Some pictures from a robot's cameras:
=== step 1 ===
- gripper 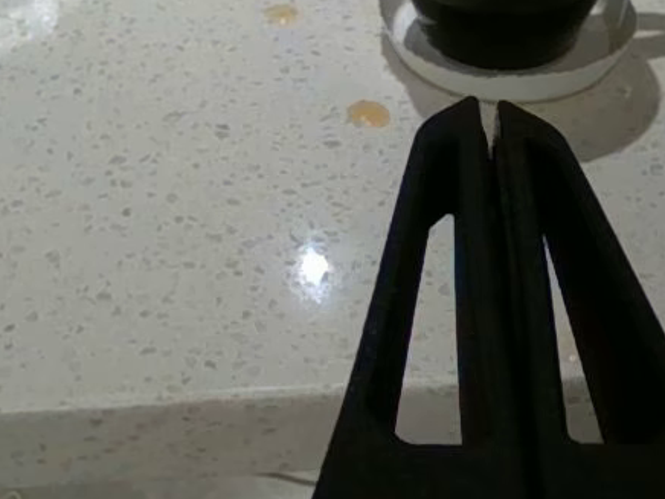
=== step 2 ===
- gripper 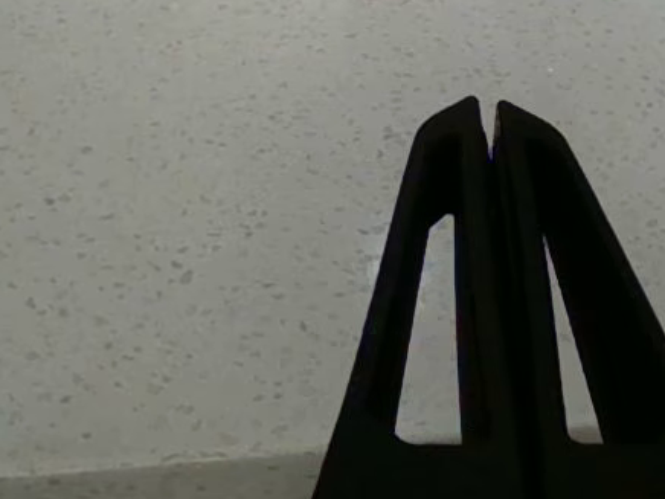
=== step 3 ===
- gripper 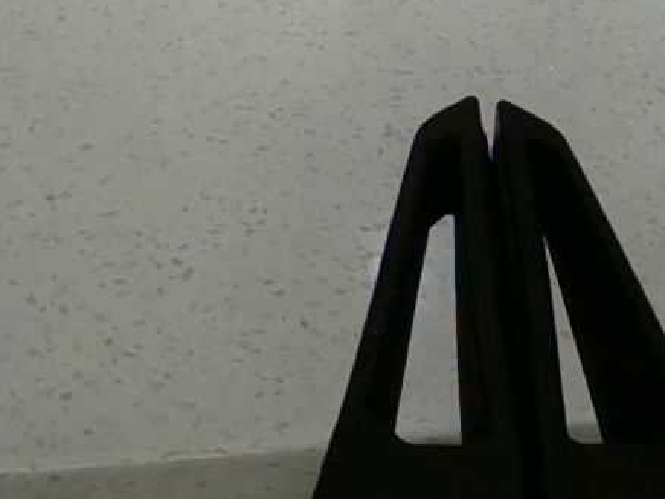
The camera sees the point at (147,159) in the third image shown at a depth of 360 mm.
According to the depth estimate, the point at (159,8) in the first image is 420 mm from the camera.
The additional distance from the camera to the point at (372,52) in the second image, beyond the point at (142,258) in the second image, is 79 mm.
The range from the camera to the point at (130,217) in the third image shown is 339 mm.
